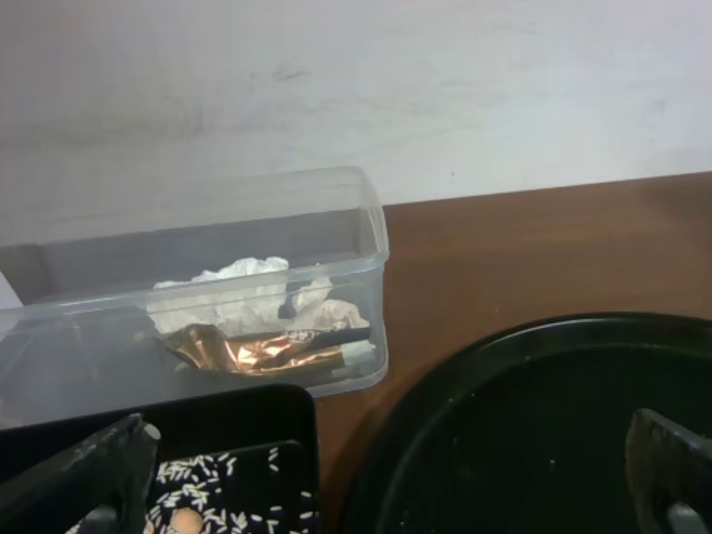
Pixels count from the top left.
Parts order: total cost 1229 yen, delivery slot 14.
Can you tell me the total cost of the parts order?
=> The total cost of the parts order is 1229 yen.
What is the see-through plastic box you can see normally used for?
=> Storing or holding things.
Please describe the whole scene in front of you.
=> A clear plastic container holding crumpled white tissue and a shiny gold-brown wrapper stands on a brown wooden surface against a pale wall. In front of it are a black tray with scattered white grain-like pieces and a large round dark tray. Dark gripper fingers show at the lower left and right edges.
What's nearer the camera in this picture, the point at x=209, y=103 or the point at x=289, y=303?
=> The point at x=289, y=303.
Calculate the distance from the point at x=76, y=43 to the point at x=209, y=103. [inches]
=> 5.5 in.
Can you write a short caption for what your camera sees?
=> A clear container of crumpled waste sits on a wooden surface beside two dark trays.
